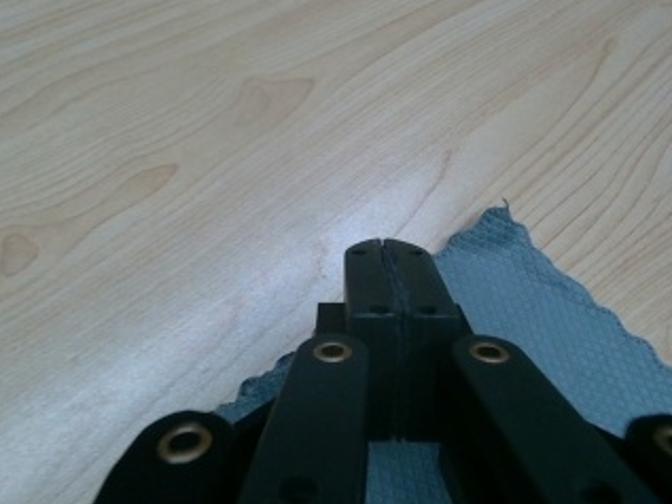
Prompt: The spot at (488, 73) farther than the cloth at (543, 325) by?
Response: 0.062m

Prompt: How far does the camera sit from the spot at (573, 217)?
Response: 0.170m

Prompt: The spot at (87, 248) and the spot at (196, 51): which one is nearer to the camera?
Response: The spot at (87, 248)

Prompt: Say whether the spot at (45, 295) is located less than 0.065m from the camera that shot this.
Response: No

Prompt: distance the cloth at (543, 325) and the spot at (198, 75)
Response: 0.161m

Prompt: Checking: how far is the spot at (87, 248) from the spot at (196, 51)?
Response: 0.098m

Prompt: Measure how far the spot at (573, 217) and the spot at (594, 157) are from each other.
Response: 0.033m

